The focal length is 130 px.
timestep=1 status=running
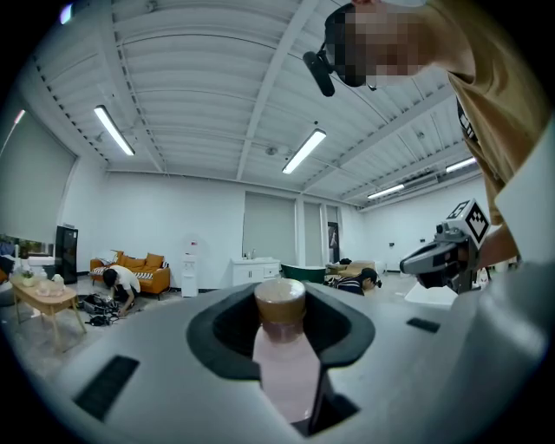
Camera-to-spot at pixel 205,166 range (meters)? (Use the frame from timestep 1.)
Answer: Around 2.62 m
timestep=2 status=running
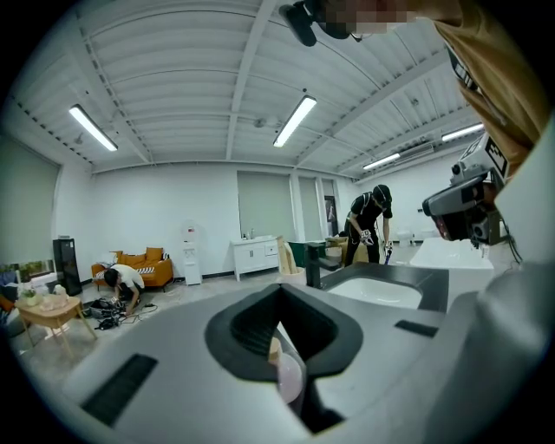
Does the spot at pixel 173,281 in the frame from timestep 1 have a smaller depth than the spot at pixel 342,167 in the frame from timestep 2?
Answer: Yes
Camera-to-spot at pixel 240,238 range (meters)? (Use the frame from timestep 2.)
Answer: Around 2.89 m
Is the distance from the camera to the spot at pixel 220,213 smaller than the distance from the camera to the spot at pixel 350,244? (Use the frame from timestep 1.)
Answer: Yes
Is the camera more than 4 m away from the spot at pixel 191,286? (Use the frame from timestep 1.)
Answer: No
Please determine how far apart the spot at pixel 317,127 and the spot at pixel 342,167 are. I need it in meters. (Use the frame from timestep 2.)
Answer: Around 2.15 m
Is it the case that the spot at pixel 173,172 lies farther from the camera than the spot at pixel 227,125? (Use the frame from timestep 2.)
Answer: Yes
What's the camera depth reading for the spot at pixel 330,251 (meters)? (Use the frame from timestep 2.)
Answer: Around 2.73 m
